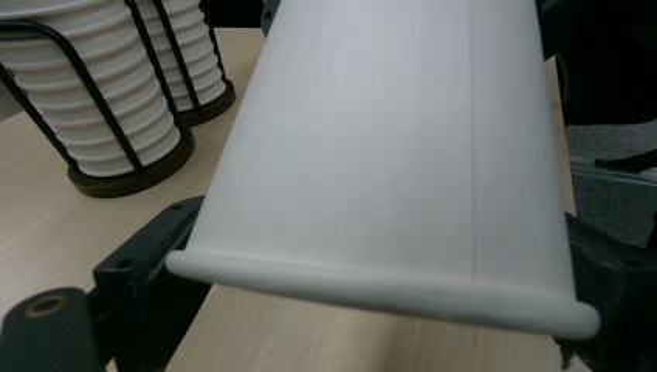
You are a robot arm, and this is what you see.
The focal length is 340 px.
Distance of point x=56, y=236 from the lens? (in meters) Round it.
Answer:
about 0.23 meters
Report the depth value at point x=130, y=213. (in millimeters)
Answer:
about 244 millimeters
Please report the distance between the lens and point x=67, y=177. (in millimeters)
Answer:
about 283 millimeters
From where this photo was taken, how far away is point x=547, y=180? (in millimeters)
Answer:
about 63 millimeters
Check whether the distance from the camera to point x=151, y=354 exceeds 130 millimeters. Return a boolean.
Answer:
false
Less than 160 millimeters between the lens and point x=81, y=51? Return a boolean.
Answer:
false
